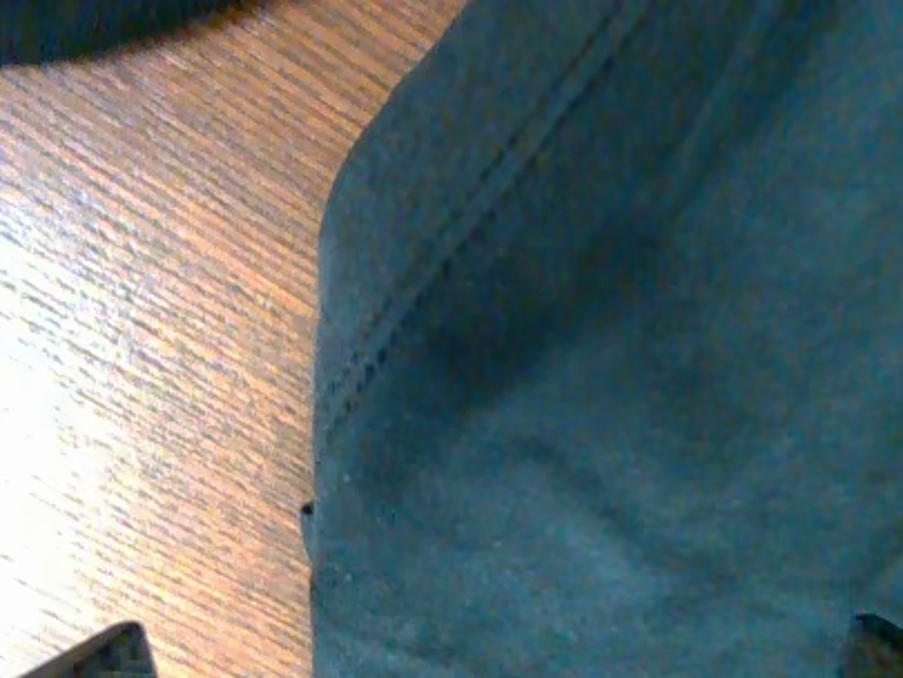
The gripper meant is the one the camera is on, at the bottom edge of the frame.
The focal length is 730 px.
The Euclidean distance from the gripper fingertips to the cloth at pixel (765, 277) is 7.2 cm.
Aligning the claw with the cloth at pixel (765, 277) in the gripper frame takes 4.3 cm to the right and 3.9 cm up.
